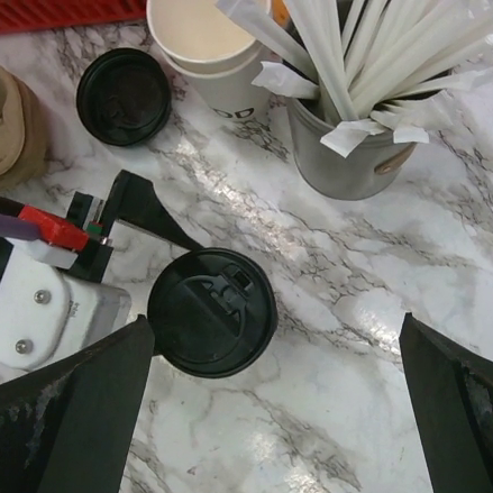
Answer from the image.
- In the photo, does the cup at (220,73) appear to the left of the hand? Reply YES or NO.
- YES
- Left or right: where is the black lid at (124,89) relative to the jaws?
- left
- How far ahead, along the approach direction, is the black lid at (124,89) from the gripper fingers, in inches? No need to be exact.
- around 13 in
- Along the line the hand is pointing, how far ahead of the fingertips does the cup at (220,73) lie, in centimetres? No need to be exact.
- around 23 cm
